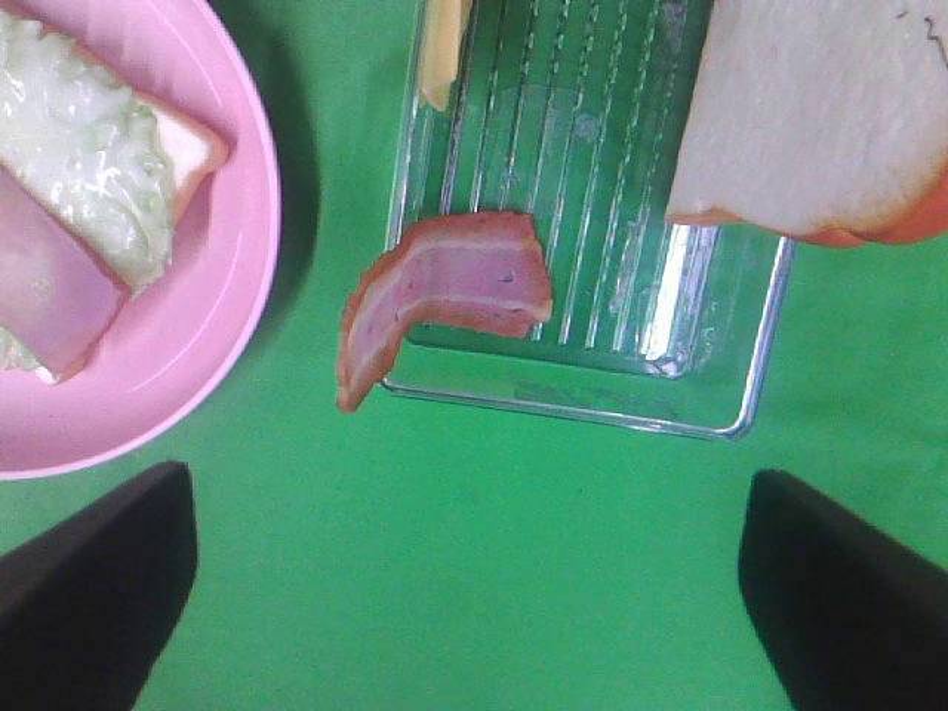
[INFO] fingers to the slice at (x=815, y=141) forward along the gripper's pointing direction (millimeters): 102
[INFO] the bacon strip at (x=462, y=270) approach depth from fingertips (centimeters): 16.5
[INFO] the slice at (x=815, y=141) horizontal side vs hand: right
